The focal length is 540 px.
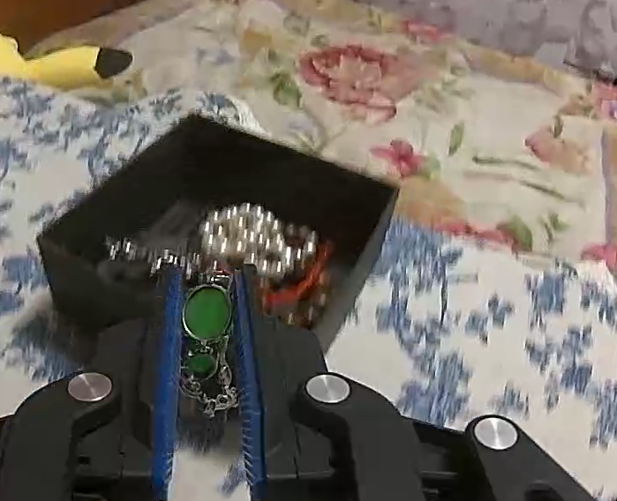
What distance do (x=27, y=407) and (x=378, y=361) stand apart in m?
0.213

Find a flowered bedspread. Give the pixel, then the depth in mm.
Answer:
[387,101], 1020 mm

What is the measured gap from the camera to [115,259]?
257mm

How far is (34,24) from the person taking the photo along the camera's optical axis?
100.8 cm

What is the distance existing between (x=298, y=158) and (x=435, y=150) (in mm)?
688

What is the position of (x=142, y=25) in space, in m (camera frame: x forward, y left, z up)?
(1.057, 0.350, 0.481)

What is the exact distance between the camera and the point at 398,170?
2.807 feet

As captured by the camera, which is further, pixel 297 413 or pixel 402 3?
pixel 402 3

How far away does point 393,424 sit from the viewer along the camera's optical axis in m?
0.080

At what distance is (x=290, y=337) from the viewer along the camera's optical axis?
102mm

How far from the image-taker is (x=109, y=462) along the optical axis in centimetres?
7.1

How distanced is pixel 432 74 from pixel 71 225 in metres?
1.046

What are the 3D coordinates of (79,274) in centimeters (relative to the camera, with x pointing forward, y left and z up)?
(21.6, 9.5, -1.2)

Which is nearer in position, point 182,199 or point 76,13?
point 182,199

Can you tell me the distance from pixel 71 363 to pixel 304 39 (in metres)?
1.101

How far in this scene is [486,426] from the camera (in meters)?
0.078

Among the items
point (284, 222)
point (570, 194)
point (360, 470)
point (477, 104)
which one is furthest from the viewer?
point (477, 104)

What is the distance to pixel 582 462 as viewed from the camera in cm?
23.4

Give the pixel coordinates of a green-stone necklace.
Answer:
(208, 313)
